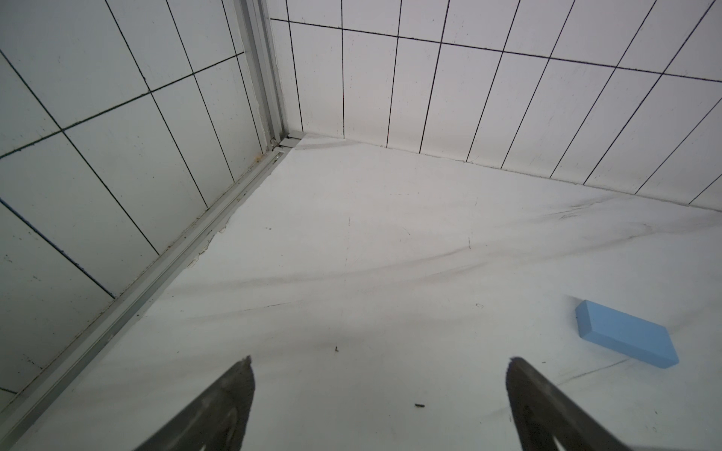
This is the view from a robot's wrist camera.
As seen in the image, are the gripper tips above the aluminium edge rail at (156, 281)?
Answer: no
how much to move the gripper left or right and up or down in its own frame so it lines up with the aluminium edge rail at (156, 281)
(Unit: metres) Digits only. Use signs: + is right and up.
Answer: -0.220, -0.080
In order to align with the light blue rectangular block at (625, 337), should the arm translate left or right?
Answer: right
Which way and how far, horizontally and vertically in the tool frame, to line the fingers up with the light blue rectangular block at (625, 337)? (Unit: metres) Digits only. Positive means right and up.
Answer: 0.200, -0.074
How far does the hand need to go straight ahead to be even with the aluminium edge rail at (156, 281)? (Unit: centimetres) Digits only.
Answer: 14.8
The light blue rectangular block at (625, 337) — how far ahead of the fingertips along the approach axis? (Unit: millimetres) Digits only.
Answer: 76
